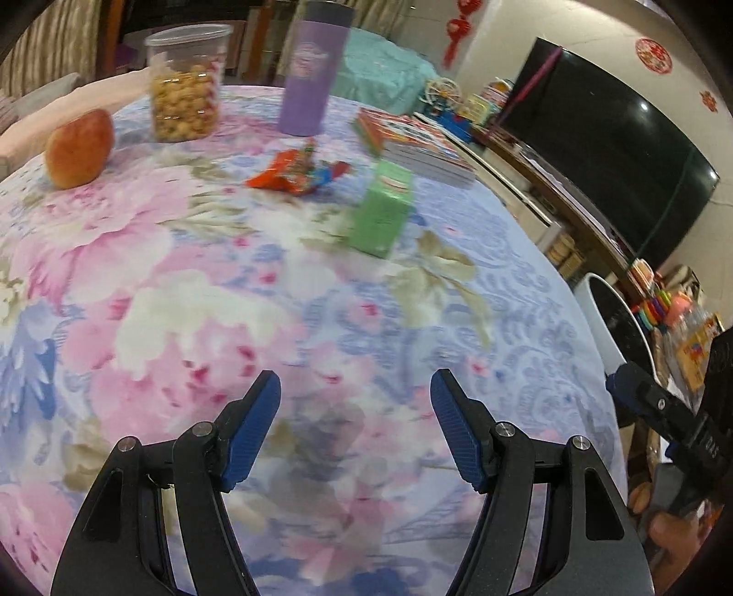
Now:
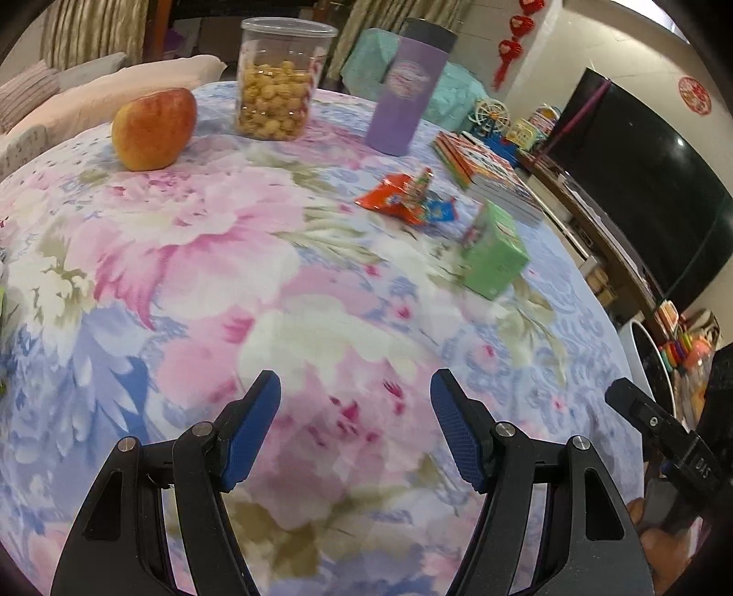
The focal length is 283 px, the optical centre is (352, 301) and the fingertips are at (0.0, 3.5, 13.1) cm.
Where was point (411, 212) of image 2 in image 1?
[292, 182]
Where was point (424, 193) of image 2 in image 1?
[310, 162]
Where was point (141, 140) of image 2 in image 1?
[65, 161]
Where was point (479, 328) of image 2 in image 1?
[361, 287]
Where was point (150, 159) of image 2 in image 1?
[75, 177]
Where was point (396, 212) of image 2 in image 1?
[281, 185]
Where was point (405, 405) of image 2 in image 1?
[254, 367]
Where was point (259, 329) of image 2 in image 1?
[135, 306]
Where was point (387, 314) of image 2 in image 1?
[250, 280]
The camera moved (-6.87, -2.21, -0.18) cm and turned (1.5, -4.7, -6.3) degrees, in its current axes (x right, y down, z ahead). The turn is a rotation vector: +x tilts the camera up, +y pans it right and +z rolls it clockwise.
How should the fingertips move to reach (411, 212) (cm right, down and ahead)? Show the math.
Match in image 1: (292, 182)
Lens distortion: too large to triangulate
Estimated depth: about 22.1 cm
Right of the camera: about 4.8 cm
Down from the camera: about -7.3 cm
From the fingertips = (right, down, depth) - fingertips = (4.8, -7.3, 22.1) - (0.0, 3.5, 13.1) = (4.8, -10.8, 9.0) cm
Is that point where the fingertips would close? no
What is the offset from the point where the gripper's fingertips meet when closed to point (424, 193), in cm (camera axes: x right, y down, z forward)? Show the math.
Match in image 1: (310, 162)
Lens distortion: too large to triangulate
Estimated depth: about 23.0 cm
Right of the camera: about 6.3 cm
Down from the camera: about -9.5 cm
From the fingertips = (right, down, depth) - fingertips = (6.3, -9.5, 23.0) - (0.0, 3.5, 13.1) = (6.3, -13.0, 9.9) cm
Is that point where the fingertips would close? no
